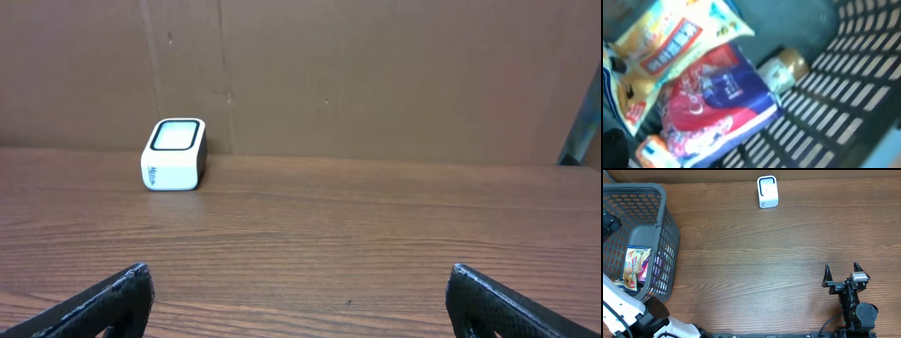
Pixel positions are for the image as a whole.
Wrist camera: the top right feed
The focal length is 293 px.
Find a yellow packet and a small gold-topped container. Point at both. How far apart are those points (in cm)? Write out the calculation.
Yellow packet: at (665, 37), depth ≈ 37.8 cm
Small gold-topped container: at (783, 67), depth ≈ 39.8 cm
Offset in the image plane ≈ 16.0 cm
Depth offset = 39.8 − 37.8 = 2.0 cm
Distance = √(offset in the image plane² + depth offset²) = √(16.0² + 2.0²) = 16.1 cm
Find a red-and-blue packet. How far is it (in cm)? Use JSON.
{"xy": [716, 108], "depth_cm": 30.8}
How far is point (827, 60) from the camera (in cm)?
40.3
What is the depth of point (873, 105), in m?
0.24
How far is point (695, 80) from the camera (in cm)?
34.1
